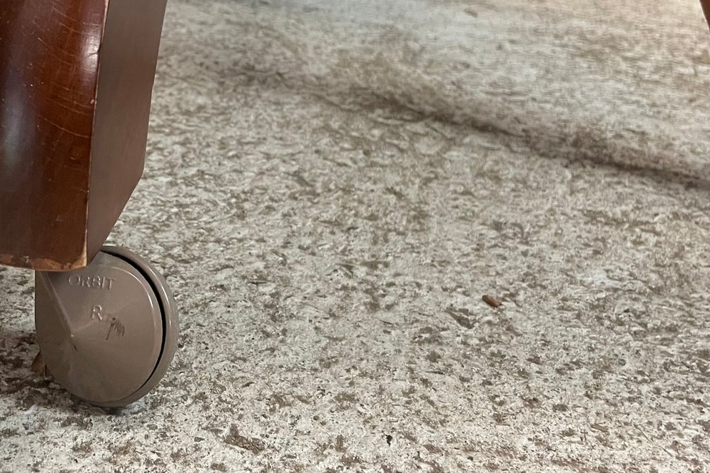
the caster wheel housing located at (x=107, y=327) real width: 5 centimeters.
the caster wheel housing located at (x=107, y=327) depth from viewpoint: 54 centimeters.
